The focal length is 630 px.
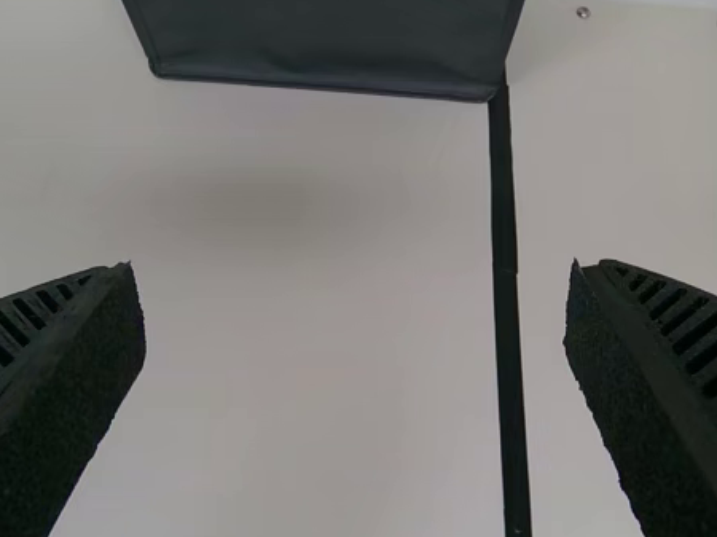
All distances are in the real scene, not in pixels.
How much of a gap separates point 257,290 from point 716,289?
350 millimetres

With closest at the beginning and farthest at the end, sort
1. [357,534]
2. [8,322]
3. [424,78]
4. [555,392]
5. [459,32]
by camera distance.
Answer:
[8,322] < [357,534] < [555,392] < [459,32] < [424,78]

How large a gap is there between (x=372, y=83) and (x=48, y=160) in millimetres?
264

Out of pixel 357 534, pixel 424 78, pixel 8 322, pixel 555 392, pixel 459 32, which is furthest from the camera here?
pixel 424 78

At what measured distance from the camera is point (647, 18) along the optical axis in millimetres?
572

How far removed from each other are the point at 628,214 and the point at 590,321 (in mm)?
430

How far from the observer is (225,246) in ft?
1.553

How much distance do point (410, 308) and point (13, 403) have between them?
385mm

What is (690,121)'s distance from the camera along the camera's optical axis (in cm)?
52.6

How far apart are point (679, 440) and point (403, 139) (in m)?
0.459

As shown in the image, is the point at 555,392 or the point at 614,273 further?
the point at 555,392

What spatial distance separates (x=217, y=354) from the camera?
442mm

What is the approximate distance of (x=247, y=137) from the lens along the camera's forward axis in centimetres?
51.1

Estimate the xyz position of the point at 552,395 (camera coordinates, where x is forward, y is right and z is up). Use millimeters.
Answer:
(433, 135, -89)

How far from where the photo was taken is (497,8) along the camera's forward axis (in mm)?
442

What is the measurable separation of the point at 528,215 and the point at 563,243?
3.4 cm

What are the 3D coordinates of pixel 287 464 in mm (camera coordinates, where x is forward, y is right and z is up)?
(415, -45, -127)

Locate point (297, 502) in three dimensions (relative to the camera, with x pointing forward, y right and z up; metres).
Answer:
(0.406, -0.038, -0.148)

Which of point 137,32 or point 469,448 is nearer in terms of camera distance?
point 469,448

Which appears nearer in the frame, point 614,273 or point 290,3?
point 614,273

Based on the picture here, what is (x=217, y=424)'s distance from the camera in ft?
1.390

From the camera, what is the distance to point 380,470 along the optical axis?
1.356 feet

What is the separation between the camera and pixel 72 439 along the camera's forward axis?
3.66 inches
